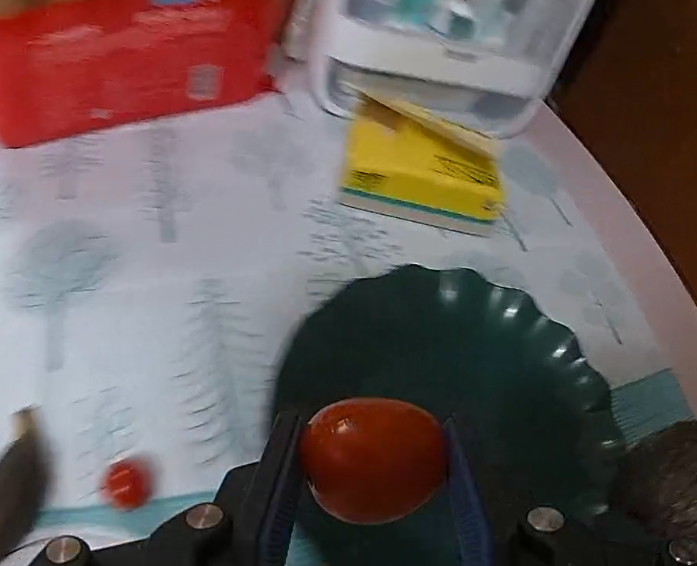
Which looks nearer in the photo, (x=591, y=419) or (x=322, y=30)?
(x=591, y=419)

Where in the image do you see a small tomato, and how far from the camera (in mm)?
(127,479), 212 mm

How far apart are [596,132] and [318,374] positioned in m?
2.037

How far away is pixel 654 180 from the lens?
1580 mm

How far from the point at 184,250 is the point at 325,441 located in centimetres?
26.0

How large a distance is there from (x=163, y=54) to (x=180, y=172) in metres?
0.105

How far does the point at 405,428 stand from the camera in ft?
0.349

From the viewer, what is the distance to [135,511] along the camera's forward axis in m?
0.221

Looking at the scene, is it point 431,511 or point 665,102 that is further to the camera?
point 665,102

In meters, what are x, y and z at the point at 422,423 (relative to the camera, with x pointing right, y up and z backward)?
(0.017, -0.033, -0.109)

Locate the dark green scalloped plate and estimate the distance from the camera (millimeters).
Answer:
[486, 340], 328 millimeters

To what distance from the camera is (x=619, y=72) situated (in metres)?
1.642

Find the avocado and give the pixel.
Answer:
(690, 489)

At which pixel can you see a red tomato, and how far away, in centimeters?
(376, 460), 10.1 centimeters

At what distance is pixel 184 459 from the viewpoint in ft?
0.805

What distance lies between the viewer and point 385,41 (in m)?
0.379

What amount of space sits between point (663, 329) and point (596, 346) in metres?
0.104

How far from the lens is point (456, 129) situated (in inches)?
13.30

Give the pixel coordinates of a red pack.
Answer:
(114,53)

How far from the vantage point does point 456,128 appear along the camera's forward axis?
33.8cm

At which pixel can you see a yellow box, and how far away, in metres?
[421,169], 0.360 metres

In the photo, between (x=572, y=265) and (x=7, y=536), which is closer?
(x=7, y=536)

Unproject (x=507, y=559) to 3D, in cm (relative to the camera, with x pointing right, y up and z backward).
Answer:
(2.6, -4.6, -6.7)
